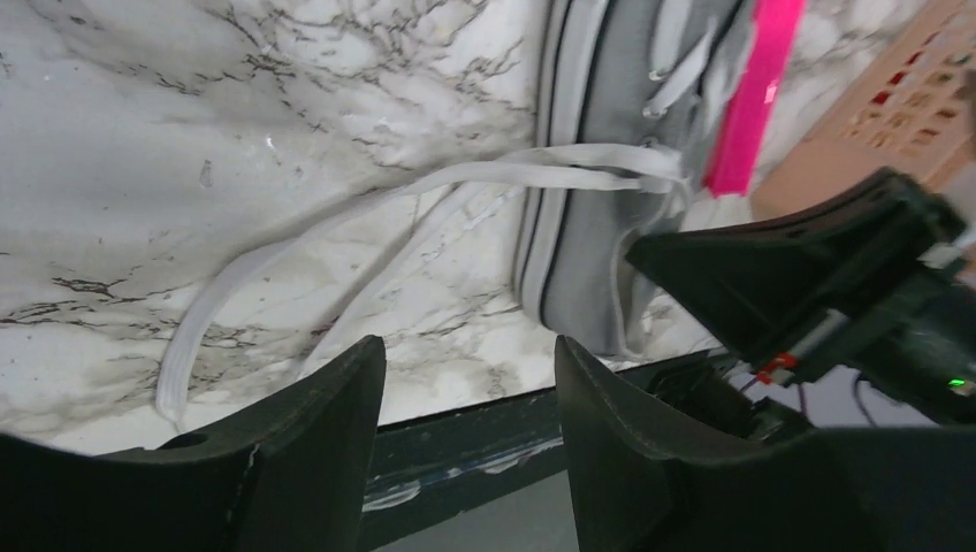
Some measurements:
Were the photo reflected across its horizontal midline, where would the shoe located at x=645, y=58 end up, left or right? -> right
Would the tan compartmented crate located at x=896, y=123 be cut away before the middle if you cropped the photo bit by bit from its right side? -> yes
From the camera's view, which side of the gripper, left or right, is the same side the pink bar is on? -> right
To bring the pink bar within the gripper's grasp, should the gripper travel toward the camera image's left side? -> no
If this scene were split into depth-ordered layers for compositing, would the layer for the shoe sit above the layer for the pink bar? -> yes
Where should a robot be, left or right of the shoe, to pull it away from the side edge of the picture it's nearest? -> left
